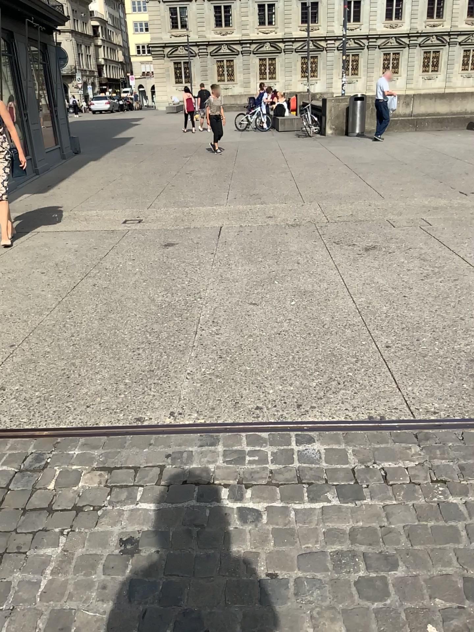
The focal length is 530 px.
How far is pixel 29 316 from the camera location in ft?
13.0

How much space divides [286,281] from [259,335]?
44.6 inches

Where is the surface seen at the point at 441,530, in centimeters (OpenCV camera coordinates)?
(72, 77, 183)

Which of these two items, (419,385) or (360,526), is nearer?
(360,526)

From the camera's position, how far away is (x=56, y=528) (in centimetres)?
192

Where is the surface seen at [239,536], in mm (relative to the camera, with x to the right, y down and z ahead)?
(12, 801, 1856)

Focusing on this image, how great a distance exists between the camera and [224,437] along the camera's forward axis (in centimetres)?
242

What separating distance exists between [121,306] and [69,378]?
3.76 ft

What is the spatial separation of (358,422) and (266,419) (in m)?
0.43

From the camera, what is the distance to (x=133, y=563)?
1762 millimetres

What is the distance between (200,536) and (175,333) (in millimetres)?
1829

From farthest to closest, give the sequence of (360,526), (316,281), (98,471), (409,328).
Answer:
1. (316,281)
2. (409,328)
3. (98,471)
4. (360,526)

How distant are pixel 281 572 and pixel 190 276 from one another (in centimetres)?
326

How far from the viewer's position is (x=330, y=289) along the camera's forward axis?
4262 millimetres

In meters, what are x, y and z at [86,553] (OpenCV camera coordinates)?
(-0.52, 0.84, 1.81)

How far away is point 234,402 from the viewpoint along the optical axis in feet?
8.86

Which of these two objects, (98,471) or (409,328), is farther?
(409,328)

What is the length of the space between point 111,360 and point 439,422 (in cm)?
187

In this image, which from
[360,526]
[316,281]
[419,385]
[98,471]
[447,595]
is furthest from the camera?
[316,281]

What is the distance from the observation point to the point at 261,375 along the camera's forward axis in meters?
2.95

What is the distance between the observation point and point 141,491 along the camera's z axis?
2.08 m

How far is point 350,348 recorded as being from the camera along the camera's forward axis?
3.23 meters

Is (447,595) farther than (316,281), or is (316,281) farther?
(316,281)
